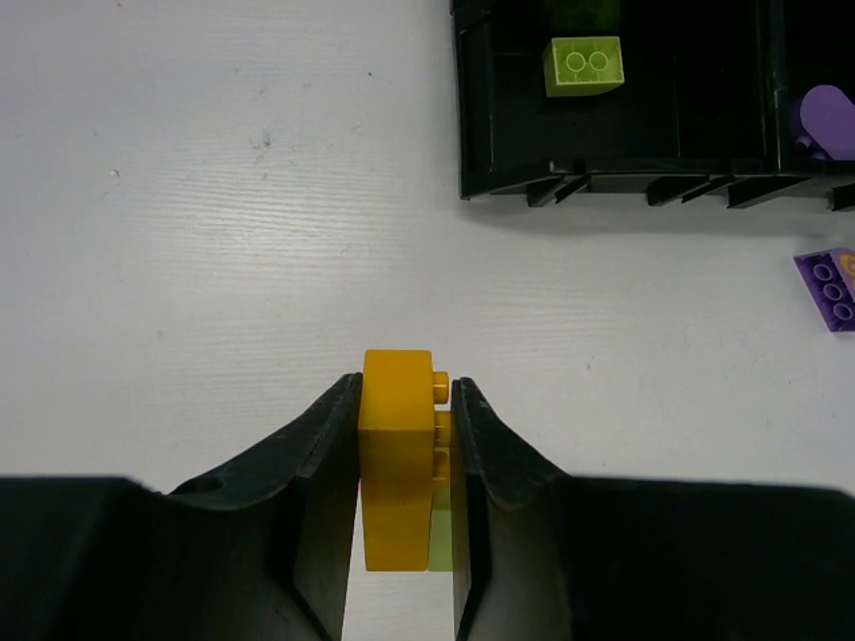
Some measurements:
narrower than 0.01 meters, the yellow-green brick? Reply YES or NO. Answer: NO
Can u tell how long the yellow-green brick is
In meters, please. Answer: 0.052
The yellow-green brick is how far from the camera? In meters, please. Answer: 0.344
